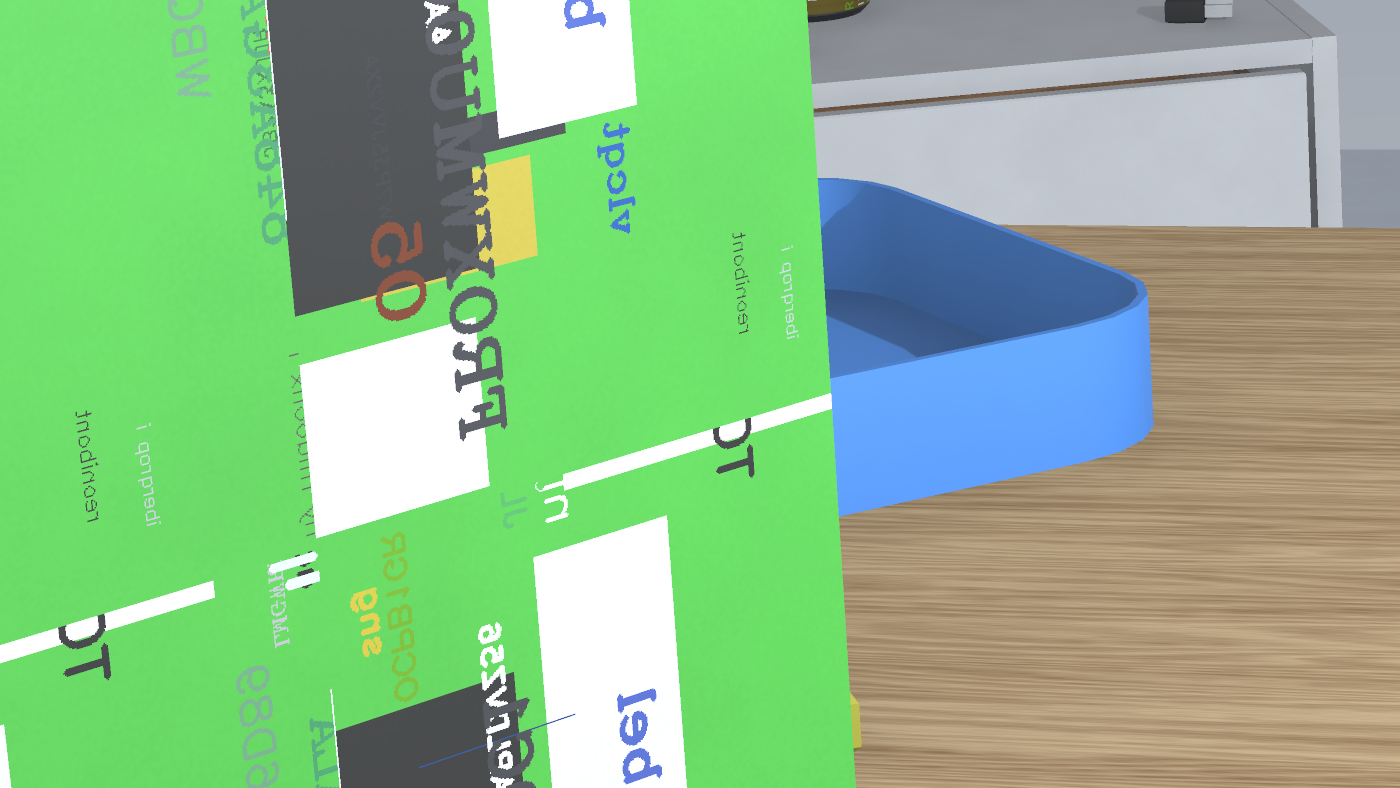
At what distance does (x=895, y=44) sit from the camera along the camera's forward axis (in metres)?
2.521

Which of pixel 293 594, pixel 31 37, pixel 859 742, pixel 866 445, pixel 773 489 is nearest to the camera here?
pixel 31 37

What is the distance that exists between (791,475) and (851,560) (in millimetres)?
483

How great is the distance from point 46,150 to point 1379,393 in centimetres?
72.5

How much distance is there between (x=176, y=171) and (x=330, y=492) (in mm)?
50

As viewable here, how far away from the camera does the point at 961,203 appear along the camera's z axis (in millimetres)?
2455

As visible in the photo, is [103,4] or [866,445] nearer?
[103,4]

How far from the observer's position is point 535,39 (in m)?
0.624

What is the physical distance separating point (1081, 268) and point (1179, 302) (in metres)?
0.095

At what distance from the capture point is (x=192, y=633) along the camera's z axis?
1.985 ft

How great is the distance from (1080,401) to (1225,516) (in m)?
0.063

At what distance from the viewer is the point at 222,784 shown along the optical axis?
24.11 inches

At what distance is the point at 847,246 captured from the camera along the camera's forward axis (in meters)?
1.377

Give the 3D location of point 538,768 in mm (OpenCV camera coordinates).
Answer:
(-22, 51, 646)

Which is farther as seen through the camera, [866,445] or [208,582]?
[866,445]

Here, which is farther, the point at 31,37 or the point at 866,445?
the point at 866,445

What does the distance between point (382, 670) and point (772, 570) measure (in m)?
0.068

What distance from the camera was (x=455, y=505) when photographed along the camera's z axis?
2.064ft

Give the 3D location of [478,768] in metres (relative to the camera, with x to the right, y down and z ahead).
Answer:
(-0.030, 0.051, 0.640)

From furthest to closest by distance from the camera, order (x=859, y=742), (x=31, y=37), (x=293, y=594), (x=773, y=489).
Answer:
(x=859, y=742), (x=773, y=489), (x=293, y=594), (x=31, y=37)

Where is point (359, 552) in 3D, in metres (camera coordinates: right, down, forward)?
(-0.045, 0.021, 0.620)

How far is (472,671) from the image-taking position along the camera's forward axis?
63.6cm

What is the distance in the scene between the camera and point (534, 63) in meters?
0.625
